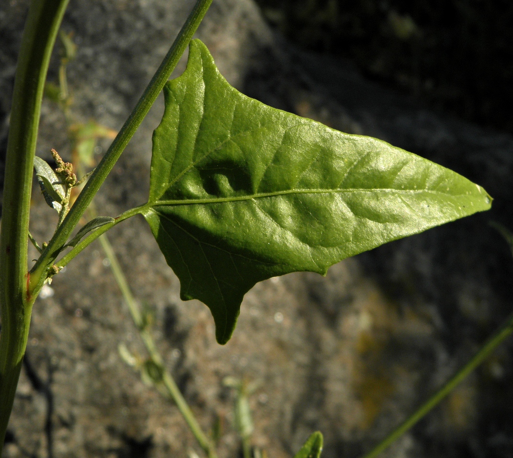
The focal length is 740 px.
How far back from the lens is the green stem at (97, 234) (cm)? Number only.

13

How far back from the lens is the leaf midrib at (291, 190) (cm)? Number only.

14

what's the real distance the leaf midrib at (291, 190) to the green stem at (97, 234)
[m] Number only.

0.04

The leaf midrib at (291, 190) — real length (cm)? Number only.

6

